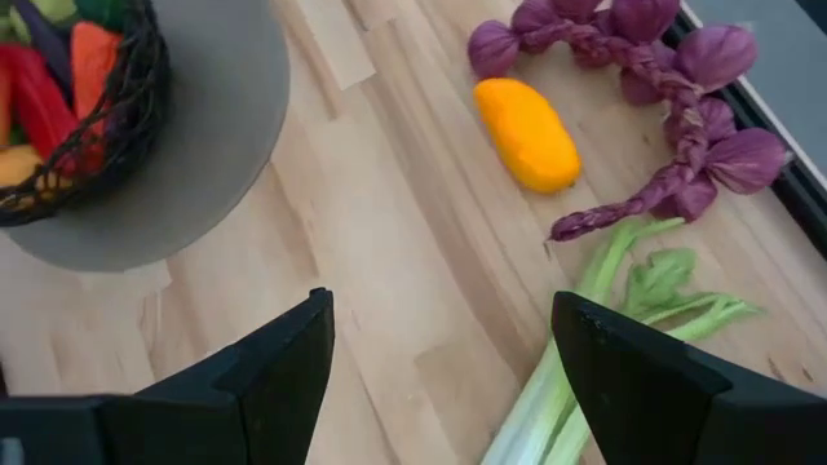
### Distance of the lemon from the lens?
Options: 509 mm | 343 mm
343 mm

### What is the maximum extent of the lemon?
Options: 179 mm | 296 mm | 108 mm | 66 mm
108 mm

### Measure the width of the lemon from the image.
Options: 56 mm | 94 mm
56 mm

